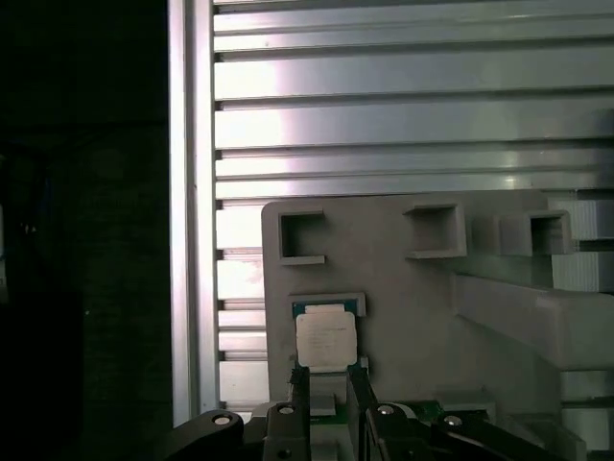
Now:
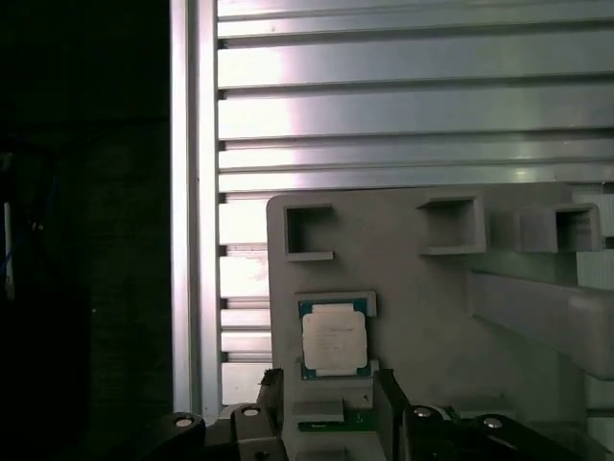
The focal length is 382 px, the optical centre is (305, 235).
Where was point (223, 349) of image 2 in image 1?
[220, 348]
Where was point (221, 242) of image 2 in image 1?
[218, 246]
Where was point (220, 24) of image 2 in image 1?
[216, 38]
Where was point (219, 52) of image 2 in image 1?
[215, 65]
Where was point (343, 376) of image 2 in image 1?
[335, 372]
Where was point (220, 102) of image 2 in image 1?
[216, 113]
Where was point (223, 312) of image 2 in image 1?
[220, 313]
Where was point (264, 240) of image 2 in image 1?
[259, 245]
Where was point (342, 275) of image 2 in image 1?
[333, 277]
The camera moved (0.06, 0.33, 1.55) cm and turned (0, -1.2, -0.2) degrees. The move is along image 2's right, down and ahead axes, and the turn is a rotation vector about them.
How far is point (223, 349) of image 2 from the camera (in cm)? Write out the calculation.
Match in image 1: (220, 348)
Lens distortion: small
With the camera's turn undone = (220, 348) rotated by (0, 1.2, 0.2) degrees = (228, 347)
Shift in x = 228 - 223 = 5 px, too small to triangulate
Depth by eye ≈ 28.5 cm
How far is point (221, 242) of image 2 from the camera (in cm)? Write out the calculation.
Match in image 1: (218, 246)
Lens distortion: small
With the camera's turn undone = (218, 246) rotated by (0, 1.2, 0.2) degrees = (226, 246)
Shift in x = 226 - 221 = 5 px, too small to triangulate
Depth by eye ≈ 28.8 cm
